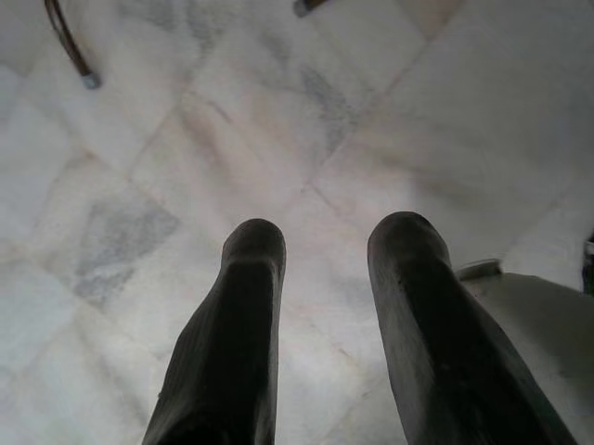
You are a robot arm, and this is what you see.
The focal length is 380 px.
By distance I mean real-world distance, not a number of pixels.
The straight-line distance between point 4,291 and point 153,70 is 20 inches.
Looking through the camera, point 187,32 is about 25 inches away.
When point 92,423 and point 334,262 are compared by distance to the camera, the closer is point 334,262.
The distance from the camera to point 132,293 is 27 inches.
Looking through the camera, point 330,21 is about 24 inches away.
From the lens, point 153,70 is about 25 inches away.
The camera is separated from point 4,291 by 29 inches.
